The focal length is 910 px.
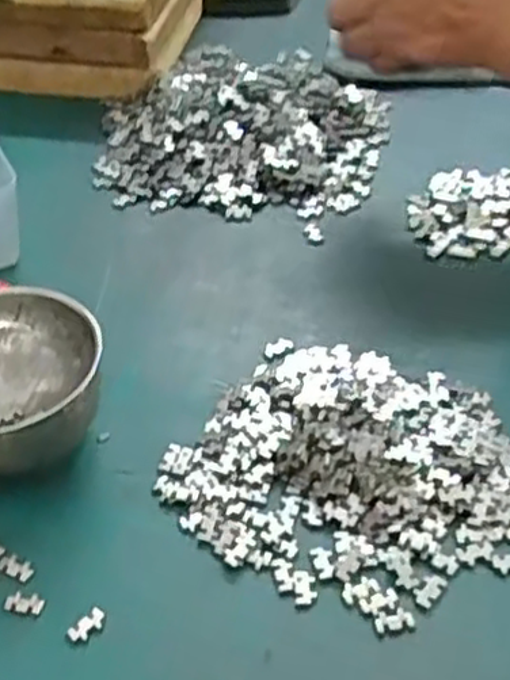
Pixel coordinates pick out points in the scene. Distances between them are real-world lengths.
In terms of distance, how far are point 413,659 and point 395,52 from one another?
37.1 cm

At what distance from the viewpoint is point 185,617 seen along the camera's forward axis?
0.42 meters

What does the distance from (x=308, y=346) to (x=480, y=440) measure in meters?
0.12

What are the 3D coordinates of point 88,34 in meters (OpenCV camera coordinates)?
(-0.130, -0.236, 0.732)

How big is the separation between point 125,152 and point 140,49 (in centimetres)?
9.5

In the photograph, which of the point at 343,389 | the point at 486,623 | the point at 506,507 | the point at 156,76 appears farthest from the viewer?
the point at 156,76

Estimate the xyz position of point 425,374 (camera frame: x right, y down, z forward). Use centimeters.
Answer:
(9.5, 2.0, 52.4)

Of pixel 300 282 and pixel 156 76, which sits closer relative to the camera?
pixel 300 282

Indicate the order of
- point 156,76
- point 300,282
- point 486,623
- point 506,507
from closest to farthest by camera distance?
point 486,623 < point 506,507 < point 300,282 < point 156,76

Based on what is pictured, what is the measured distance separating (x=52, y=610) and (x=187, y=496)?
91 mm

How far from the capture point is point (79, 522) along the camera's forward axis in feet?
1.52

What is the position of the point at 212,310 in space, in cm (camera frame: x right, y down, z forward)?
(-2.7, -1.7, 57.0)

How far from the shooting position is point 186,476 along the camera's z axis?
18.85 inches

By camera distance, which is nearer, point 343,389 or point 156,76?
point 343,389

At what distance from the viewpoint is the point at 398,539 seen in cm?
44.9

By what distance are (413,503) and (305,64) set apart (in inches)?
17.01

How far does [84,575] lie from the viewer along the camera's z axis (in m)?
0.44

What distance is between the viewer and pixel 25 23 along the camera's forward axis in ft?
2.42

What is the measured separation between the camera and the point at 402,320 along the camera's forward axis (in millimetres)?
561

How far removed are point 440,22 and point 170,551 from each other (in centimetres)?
34.2

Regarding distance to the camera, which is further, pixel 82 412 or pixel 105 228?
pixel 105 228

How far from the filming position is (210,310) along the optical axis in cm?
57.1

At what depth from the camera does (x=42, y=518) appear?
463mm
